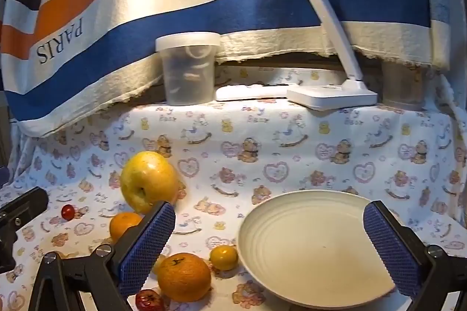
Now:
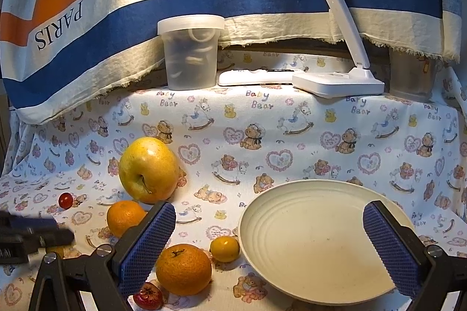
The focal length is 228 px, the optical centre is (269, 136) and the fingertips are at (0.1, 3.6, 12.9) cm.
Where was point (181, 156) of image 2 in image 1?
[180, 169]
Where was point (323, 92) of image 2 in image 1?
[317, 105]
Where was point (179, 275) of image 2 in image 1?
[180, 282]
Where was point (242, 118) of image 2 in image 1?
[239, 132]
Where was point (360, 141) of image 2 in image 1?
[354, 151]
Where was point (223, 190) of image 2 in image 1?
[222, 202]
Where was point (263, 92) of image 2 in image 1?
[258, 107]
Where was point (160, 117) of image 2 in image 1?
[159, 131]
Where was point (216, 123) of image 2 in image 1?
[214, 137]
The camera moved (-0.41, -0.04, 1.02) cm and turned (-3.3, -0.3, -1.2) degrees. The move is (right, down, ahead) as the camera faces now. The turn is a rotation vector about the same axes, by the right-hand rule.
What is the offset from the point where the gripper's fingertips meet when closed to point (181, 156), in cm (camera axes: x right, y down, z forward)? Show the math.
Match in image 1: (180, 169)
Lens distortion: small
With the camera's turn undone = (180, 169) rotated by (3.3, 0.3, 1.2) degrees = (181, 154)
Shift in y = 154 − 156 = -2 px, too small to triangulate
Estimated depth ≈ 32.3 cm
Right of the camera ≈ -13.4 cm
Down from the camera ≈ 3.0 cm
From the fingertips = (right, down, depth) − fingertips = (-13.4, 3.0, 32.3) − (0.1, 3.6, 12.9) = (-13.5, -0.6, 19.4) cm
Is that point where the fingertips would close? no
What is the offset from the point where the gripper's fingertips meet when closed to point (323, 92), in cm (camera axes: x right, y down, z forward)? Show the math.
Match in image 1: (317, 105)
Lens distortion: small
With the camera's turn undone = (317, 105) rotated by (3.3, 0.3, 1.2) degrees = (319, 93)
Shift in x = 319 − 323 = -4 px, too small to triangulate
Estimated depth ≈ 26.9 cm
Right of the camera ≈ 6.6 cm
Down from the camera ≈ -5.4 cm
From the fingertips = (right, down, depth) − fingertips = (6.6, -5.4, 26.9) − (0.1, 3.6, 12.9) = (6.5, -9.0, 14.0) cm
Is that point where the fingertips would close? no
